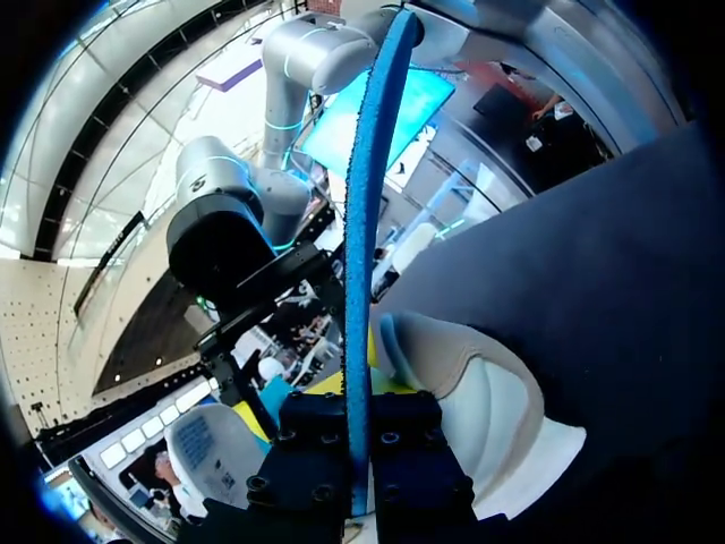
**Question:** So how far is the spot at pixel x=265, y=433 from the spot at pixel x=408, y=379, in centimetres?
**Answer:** distance from the spot at pixel x=265, y=433 to the spot at pixel x=408, y=379 is roughly 11.8 cm

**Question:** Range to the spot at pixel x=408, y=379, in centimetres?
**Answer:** Along the camera's viewing axis, the spot at pixel x=408, y=379 is 8.1 cm out.

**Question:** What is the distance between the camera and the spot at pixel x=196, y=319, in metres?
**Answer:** Seen from the camera, the spot at pixel x=196, y=319 lies at a depth of 5.527 m.

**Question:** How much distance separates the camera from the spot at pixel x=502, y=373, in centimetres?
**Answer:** Along the camera's viewing axis, the spot at pixel x=502, y=373 is 7.2 cm out.

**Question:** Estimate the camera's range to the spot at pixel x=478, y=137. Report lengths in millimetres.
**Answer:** The camera sees the spot at pixel x=478, y=137 at a depth of 1314 mm.

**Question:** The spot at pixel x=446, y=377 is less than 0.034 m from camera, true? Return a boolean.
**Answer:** false

